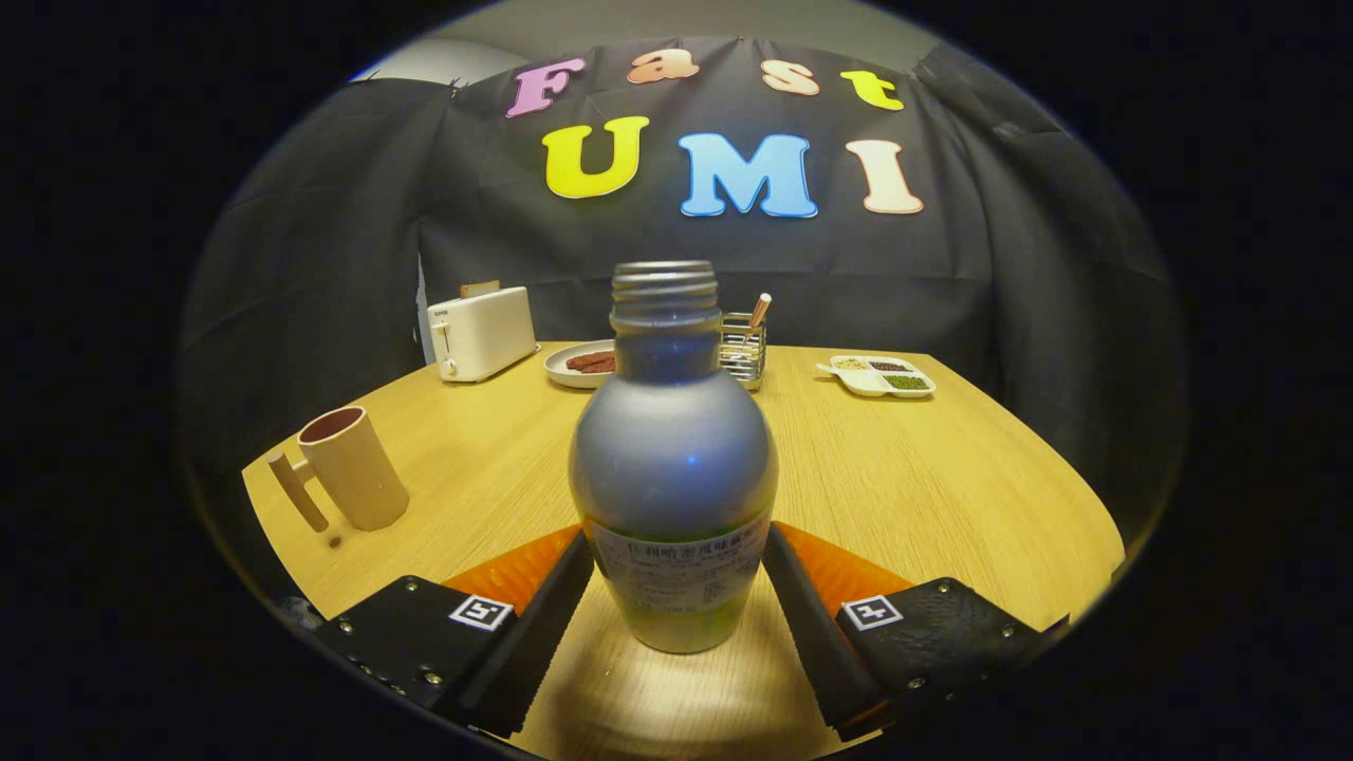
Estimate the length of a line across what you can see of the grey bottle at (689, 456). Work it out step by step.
True span ≈ 6.2 cm
Edges: (570, 456), (776, 456)
Span in pixels = 776 − 570 = 206 px
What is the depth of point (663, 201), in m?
0.70
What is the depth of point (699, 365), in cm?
9.5
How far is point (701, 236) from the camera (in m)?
0.72
